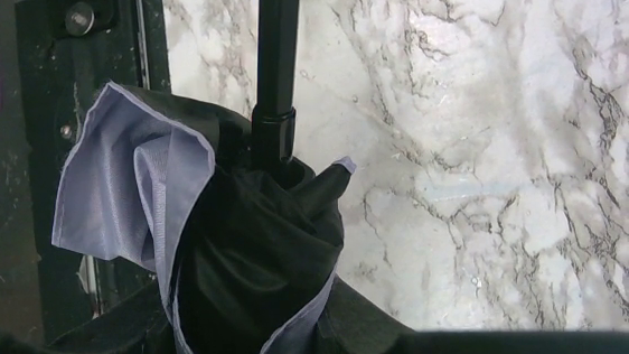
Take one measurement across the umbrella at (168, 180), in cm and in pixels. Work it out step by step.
Physical size ≈ 5.7 cm
Opposite edges: (64, 166), (335, 204)
Size in pixels = √((335 - 64)² + (204 - 166)²) = 274 px
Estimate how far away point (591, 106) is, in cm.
28.0
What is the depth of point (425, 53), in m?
0.311
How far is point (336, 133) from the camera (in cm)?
32.9
